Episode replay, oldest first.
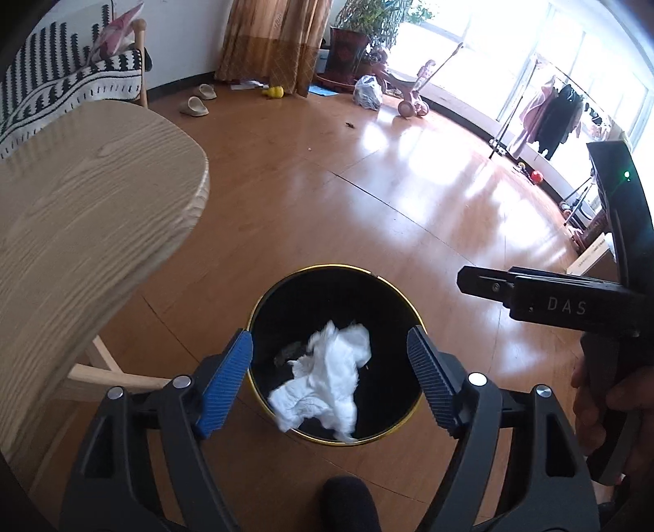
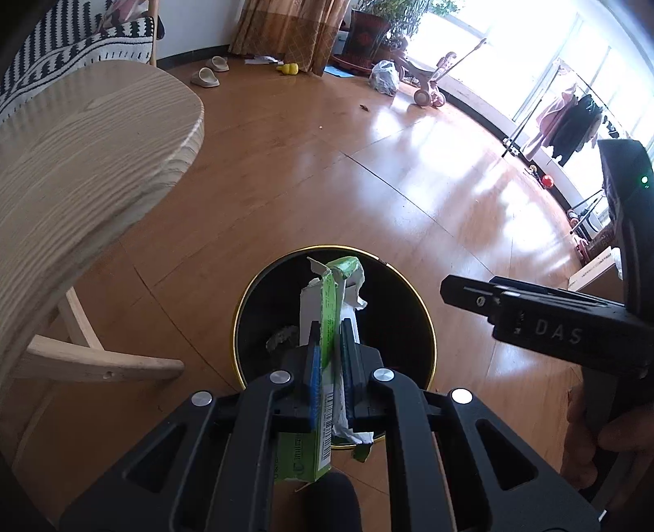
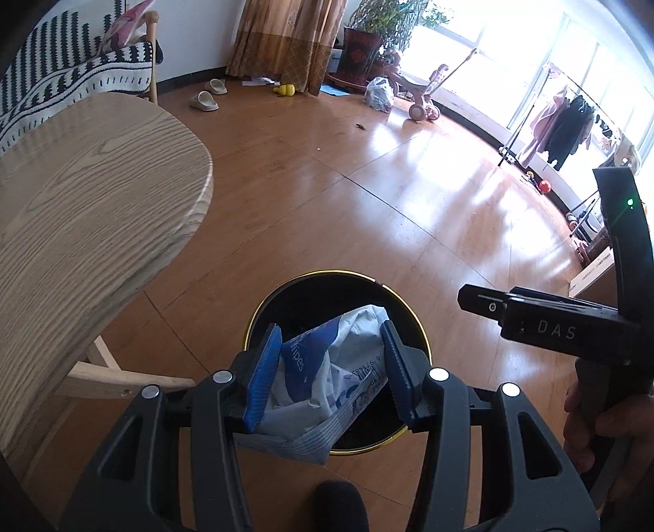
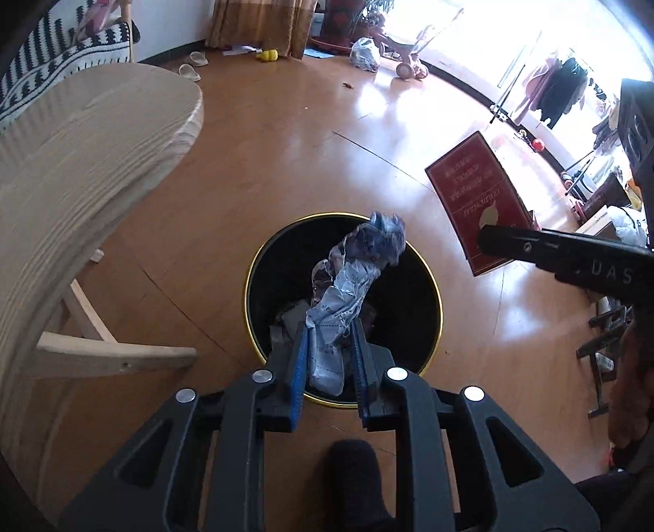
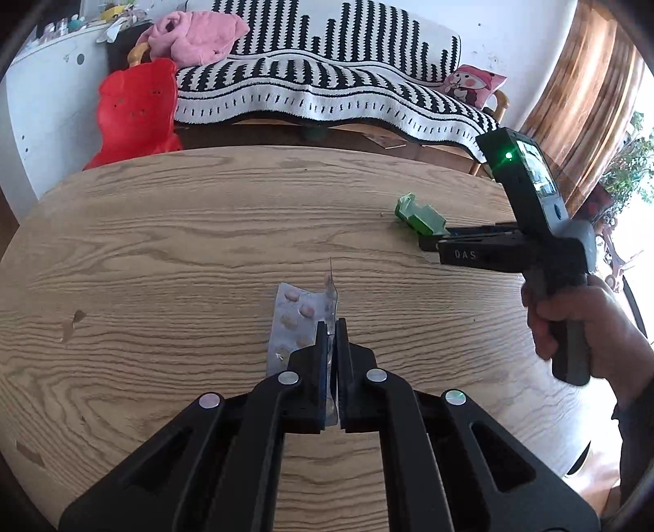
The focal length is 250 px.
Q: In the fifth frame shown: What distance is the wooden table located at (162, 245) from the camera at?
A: 0.21 m
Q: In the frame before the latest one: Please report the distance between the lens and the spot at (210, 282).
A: 0.51 m
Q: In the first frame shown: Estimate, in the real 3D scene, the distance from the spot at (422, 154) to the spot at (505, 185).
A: 0.86 m
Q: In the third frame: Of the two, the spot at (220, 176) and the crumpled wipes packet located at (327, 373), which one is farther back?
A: The spot at (220, 176)
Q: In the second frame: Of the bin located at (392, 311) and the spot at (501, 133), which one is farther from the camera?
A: The spot at (501, 133)
